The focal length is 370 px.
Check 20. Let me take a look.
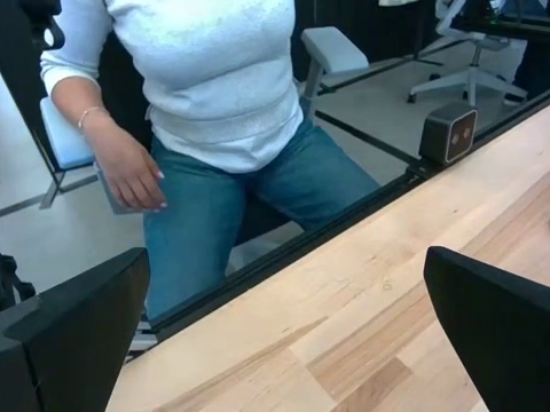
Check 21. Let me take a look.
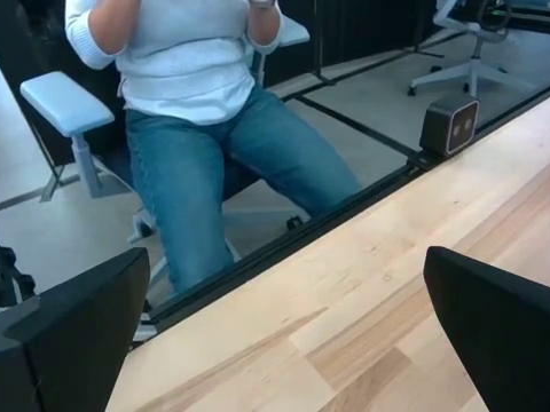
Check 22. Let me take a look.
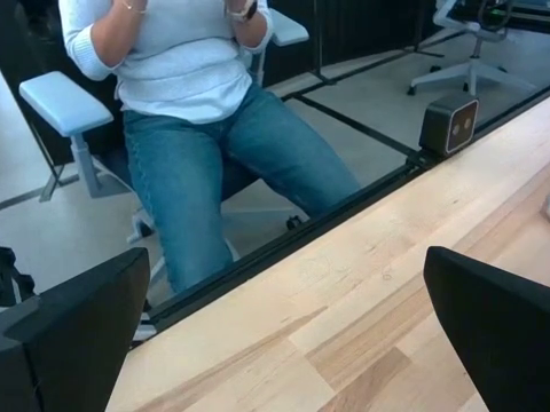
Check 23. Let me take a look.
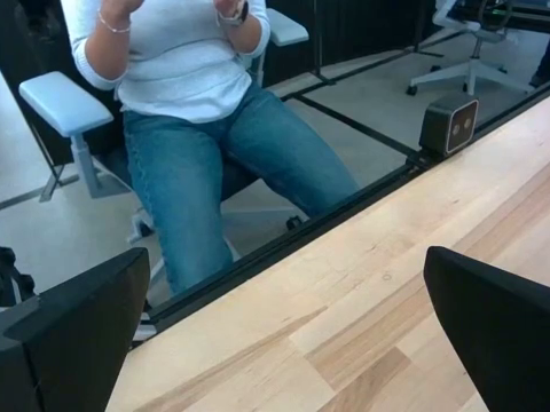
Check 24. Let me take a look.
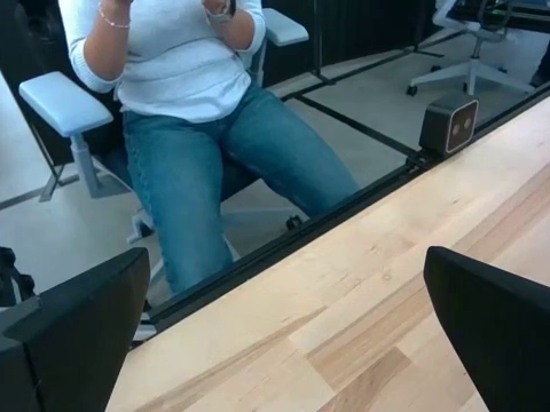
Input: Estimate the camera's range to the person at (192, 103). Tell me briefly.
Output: Looks like 64.8 cm.
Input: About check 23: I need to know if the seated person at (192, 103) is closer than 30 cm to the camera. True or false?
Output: false
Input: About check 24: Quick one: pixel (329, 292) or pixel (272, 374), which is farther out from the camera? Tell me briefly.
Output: Pixel (329, 292) is deeper.
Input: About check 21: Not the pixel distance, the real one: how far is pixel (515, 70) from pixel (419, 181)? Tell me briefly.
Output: Approximately 225.9 cm.
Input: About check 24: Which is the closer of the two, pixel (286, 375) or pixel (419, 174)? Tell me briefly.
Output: It looks like pixel (286, 375) is nearer.
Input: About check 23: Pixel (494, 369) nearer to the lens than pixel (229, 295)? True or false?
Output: true
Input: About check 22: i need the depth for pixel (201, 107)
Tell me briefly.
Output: 66.7 cm, roughly.
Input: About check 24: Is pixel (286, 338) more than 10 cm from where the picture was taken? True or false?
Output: true
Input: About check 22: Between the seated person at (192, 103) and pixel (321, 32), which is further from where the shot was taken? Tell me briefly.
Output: Pixel (321, 32) is further away.
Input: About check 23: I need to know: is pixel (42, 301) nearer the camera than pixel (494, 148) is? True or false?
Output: true
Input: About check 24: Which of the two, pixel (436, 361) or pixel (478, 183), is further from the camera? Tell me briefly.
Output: That's pixel (478, 183).
